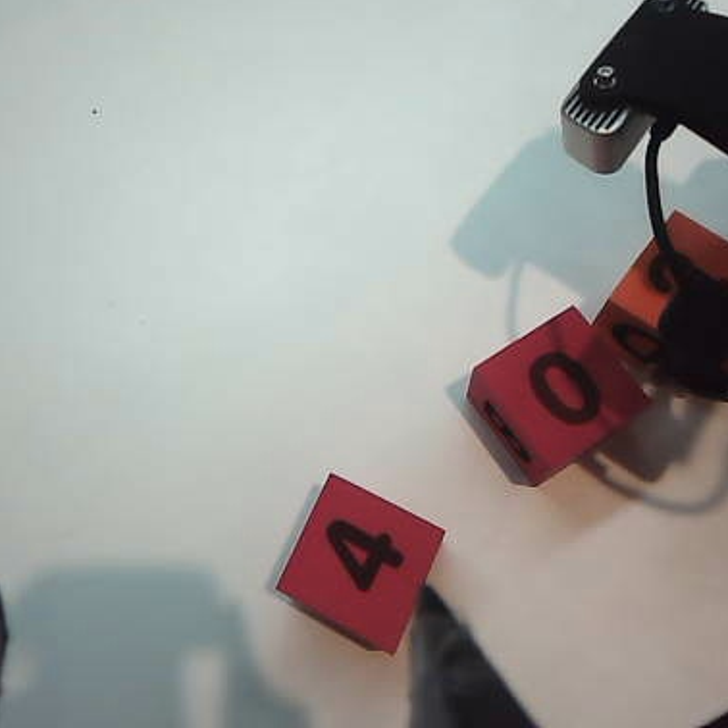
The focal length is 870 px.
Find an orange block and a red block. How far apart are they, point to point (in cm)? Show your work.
Orange block: pixel (630, 314), depth: about 35.2 cm
Red block: pixel (357, 569), depth: about 34.2 cm
Gap across the image: about 14.8 cm
Depth gap = 35.2 - 34.2 = 1.0 cm
Total distance = sqrt(gap across the image^2 + depth gap^2) = sqrt(14.8^2 + 1.0^2) = 14.8 cm
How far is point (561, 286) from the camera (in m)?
0.42
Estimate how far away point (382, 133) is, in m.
0.47
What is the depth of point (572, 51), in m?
0.47
